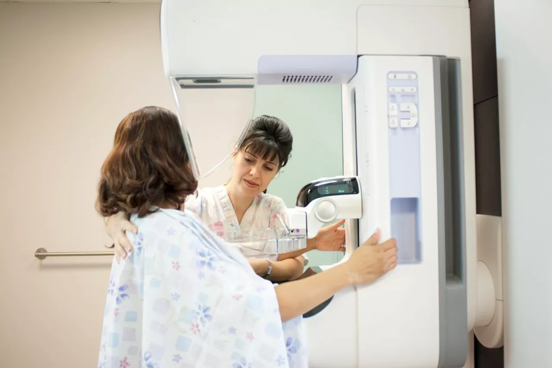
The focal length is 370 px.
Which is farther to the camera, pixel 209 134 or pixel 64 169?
pixel 64 169

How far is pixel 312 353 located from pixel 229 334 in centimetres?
21

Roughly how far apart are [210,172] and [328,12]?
1.41ft

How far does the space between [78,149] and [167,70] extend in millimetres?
1314

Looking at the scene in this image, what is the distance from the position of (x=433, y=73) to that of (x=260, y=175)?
1.60ft

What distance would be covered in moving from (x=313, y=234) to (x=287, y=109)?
0.37 m

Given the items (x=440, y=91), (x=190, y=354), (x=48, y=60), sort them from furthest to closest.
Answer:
(x=48, y=60), (x=440, y=91), (x=190, y=354)

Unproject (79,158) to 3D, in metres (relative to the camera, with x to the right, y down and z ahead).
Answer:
(-0.97, -0.13, 1.83)

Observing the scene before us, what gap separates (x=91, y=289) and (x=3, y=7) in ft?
4.72

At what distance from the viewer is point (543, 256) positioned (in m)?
0.73

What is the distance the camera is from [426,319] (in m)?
0.79

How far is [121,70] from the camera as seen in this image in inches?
72.0

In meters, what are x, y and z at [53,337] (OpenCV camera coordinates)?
(-1.11, 0.76, 1.84)

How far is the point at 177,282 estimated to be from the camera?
0.67 m

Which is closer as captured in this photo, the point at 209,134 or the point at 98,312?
the point at 209,134

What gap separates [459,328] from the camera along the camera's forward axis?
806 mm

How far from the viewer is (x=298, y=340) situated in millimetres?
754

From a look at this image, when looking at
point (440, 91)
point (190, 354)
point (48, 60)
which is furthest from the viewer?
point (48, 60)

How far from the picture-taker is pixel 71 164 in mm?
1833

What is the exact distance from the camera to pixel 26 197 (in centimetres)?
183

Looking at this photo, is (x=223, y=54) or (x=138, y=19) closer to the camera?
(x=223, y=54)

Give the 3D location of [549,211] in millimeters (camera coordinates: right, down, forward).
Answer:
(527, 52, 713)

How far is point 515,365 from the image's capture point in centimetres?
82
